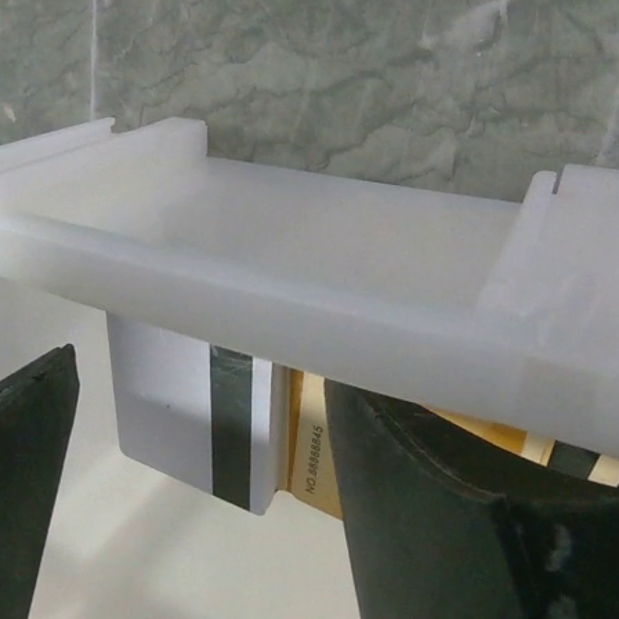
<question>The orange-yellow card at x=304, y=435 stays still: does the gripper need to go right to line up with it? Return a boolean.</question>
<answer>true</answer>
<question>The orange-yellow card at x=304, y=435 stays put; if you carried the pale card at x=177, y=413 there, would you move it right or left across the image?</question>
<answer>right</answer>
